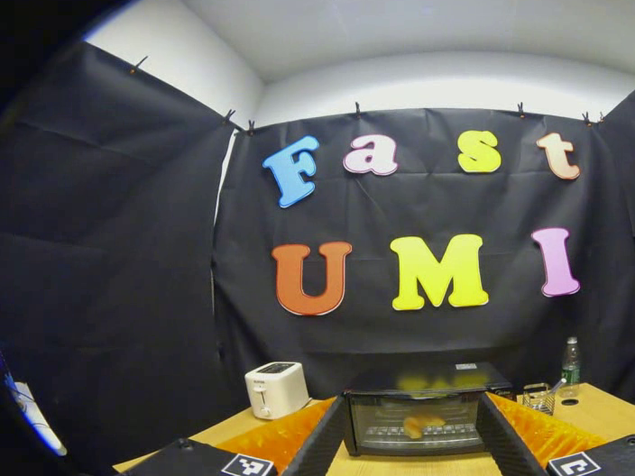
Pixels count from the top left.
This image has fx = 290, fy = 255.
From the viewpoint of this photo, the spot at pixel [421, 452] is 37.1 centimeters away.
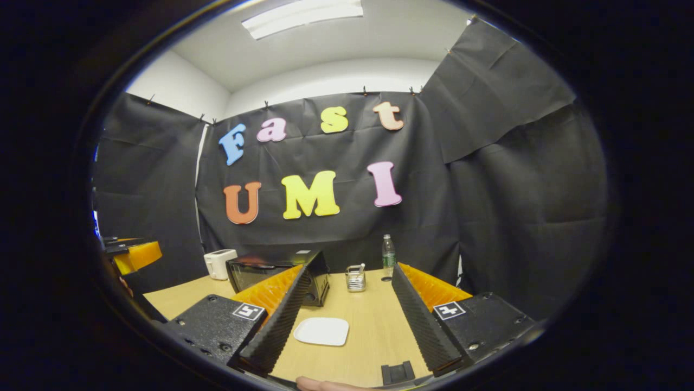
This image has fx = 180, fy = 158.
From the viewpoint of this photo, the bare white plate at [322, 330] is 33.4 centimeters away.
